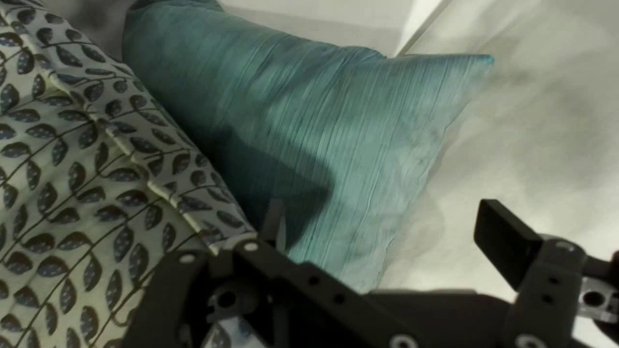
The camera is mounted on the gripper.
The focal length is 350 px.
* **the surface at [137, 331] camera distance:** 8 centimetres
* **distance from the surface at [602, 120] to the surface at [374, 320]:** 29 centimetres
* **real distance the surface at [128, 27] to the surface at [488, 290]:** 42 centimetres
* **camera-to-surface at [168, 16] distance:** 34 centimetres
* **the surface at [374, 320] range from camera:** 7 centimetres
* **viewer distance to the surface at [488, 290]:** 30 centimetres
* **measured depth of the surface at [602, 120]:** 27 centimetres
